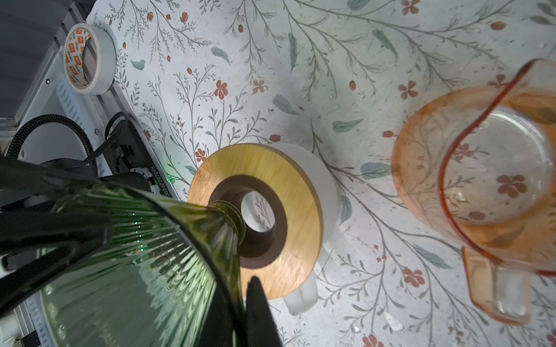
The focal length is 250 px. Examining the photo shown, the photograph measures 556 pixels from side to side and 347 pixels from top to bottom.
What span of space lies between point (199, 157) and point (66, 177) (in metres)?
0.194

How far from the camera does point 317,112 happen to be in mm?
240

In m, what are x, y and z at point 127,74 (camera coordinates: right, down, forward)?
(-0.211, -0.131, 0.310)

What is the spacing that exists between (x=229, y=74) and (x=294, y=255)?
0.192 metres

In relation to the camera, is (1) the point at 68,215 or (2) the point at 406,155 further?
(2) the point at 406,155

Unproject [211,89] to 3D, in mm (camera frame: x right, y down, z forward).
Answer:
(-77, -92, 272)

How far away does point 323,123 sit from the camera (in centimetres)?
24.0

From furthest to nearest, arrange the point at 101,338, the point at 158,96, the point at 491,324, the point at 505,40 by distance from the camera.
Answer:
the point at 158,96 > the point at 491,324 > the point at 505,40 > the point at 101,338

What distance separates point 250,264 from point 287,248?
0.029m

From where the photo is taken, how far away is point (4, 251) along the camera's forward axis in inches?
2.72

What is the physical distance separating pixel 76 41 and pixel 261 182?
0.383m

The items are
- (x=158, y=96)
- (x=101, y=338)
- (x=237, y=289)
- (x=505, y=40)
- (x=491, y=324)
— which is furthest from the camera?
(x=158, y=96)

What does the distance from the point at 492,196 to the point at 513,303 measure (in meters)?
0.083

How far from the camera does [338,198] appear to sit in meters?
0.246

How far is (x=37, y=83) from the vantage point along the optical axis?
387 mm

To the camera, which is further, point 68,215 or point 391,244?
point 391,244

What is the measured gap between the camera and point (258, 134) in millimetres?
262

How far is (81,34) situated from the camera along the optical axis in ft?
1.024

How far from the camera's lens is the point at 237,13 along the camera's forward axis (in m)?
0.249

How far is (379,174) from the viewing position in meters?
0.233

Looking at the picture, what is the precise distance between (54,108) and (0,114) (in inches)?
6.09

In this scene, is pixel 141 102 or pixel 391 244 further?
pixel 141 102

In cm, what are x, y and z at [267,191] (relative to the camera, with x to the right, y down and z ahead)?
(-0.8, 1.0, 16.2)
